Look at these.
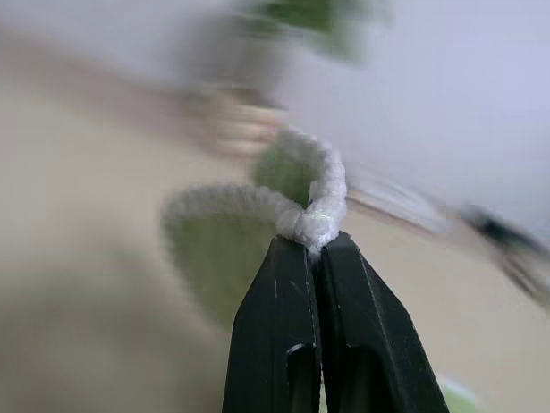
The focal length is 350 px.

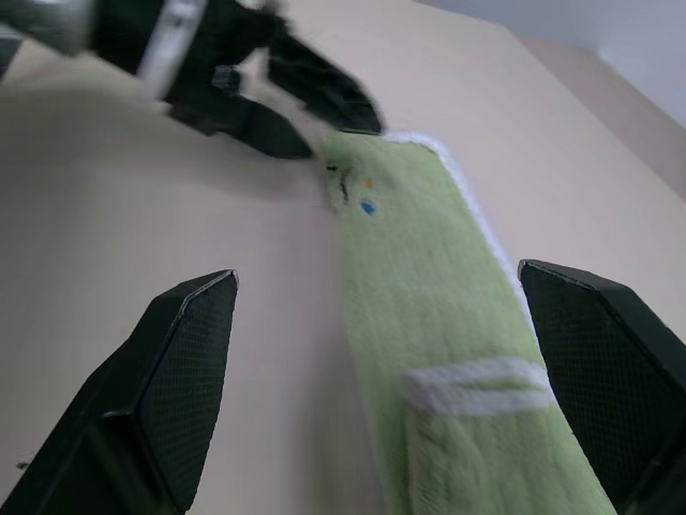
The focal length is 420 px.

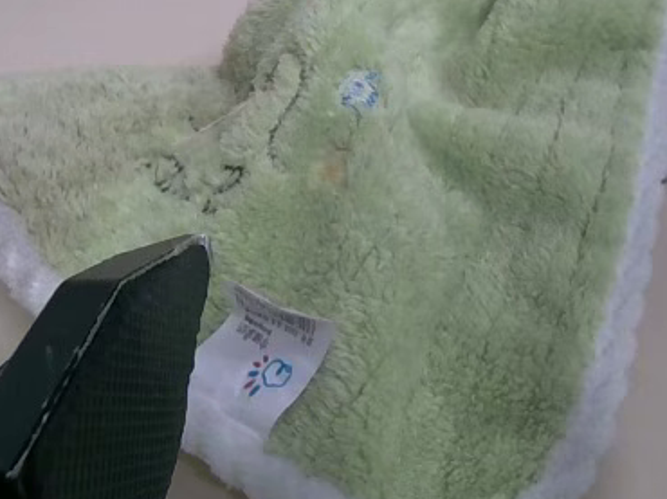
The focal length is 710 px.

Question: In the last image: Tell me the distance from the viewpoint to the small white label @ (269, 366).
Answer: It's roughly 0.136 m from the lens.

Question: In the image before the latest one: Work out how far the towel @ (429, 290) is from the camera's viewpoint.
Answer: Roughly 0.216 m.

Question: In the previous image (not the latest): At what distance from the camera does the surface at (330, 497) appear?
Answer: 0.143 m.

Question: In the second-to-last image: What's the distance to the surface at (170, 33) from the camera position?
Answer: I'd say 0.184 m.

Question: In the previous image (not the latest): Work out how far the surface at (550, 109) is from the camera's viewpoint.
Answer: 0.457 m, roughly.

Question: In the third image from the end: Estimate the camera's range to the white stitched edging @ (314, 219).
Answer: Roughly 0.079 m.

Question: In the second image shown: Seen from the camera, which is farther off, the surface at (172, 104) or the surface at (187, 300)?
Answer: The surface at (172, 104) is the farther one.

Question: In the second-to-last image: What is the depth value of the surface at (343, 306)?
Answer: 0.199 m.

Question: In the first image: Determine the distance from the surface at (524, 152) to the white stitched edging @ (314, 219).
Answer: They're about 0.917 m apart.

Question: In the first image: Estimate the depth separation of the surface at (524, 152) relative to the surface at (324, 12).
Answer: Roughly 0.395 m.

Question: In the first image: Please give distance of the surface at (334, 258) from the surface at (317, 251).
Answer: I'd say 0.005 m.

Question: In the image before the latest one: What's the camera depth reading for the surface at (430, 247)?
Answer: Around 0.238 m.

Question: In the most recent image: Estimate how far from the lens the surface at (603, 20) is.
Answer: I'd say 0.166 m.

